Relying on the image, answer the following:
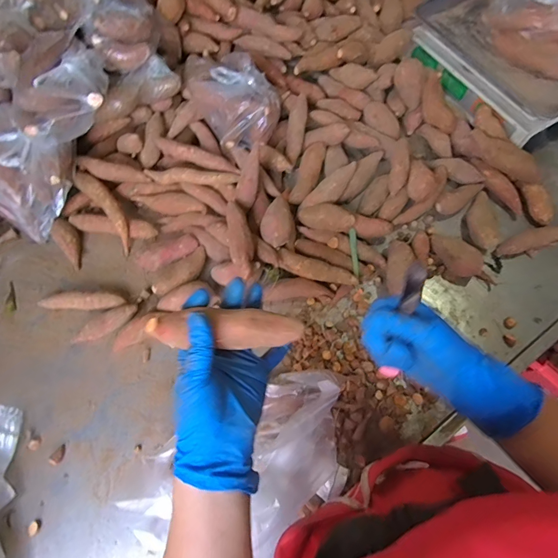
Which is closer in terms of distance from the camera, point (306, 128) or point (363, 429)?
point (363, 429)

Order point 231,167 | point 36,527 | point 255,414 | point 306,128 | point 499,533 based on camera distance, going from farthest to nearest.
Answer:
point 306,128
point 231,167
point 36,527
point 255,414
point 499,533

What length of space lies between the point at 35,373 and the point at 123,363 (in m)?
0.13

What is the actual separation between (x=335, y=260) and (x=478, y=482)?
1.087ft

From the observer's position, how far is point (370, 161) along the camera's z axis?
64.7cm

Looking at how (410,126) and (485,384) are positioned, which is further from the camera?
(410,126)

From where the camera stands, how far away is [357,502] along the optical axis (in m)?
0.37

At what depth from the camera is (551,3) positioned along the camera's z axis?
550mm

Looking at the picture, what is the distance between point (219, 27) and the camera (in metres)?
0.71

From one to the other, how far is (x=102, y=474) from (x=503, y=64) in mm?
891

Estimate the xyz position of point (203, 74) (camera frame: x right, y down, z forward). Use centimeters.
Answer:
(-12.4, -33.8, 61.5)

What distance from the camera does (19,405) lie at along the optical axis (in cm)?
53.6

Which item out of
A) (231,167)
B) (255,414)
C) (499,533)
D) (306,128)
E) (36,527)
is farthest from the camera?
(306,128)

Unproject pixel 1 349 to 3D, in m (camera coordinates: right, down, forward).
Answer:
(-0.427, 0.109, 0.573)

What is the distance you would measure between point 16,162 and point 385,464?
0.65m

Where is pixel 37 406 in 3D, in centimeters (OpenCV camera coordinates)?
(-34.9, 18.3, 53.8)

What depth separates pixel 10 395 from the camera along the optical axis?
542mm

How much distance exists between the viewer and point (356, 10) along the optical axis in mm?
812

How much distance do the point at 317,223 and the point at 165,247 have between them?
245mm

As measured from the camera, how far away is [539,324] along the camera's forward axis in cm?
55.6

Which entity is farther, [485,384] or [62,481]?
[62,481]

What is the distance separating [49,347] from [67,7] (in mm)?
509

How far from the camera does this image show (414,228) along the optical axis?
0.62m
